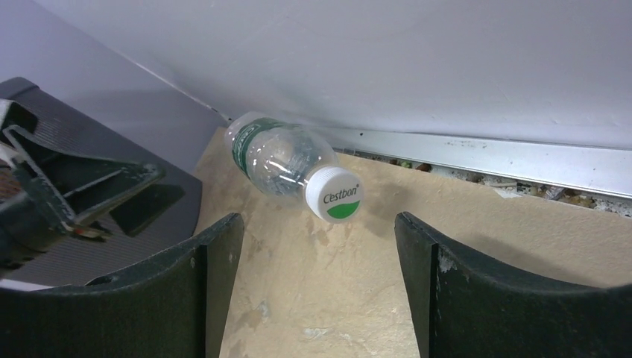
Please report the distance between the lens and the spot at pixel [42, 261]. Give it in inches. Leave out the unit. 16.9
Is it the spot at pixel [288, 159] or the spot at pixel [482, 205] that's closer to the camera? spot at pixel [482, 205]
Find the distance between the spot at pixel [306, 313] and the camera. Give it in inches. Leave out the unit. 8.4
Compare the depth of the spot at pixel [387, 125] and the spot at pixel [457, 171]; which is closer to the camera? spot at pixel [457, 171]
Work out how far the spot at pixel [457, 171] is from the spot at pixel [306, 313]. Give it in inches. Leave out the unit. 5.2
